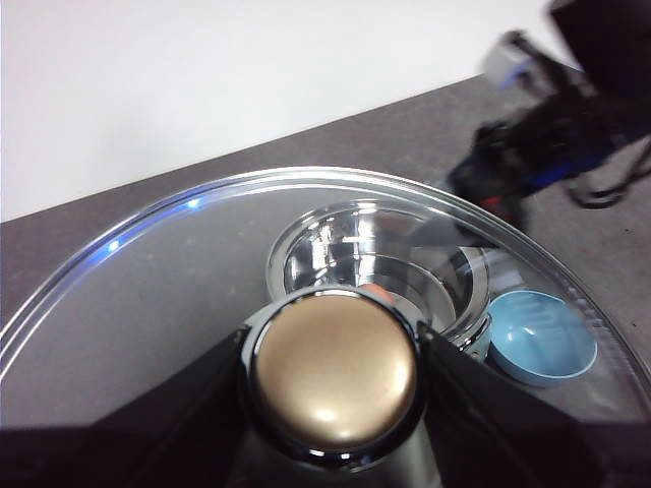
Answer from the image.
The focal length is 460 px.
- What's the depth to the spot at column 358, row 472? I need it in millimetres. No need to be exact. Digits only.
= 93
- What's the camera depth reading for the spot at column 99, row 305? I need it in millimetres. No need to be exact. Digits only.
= 177
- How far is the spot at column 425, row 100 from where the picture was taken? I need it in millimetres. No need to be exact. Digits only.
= 1007
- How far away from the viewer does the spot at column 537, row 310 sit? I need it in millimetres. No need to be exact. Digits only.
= 552
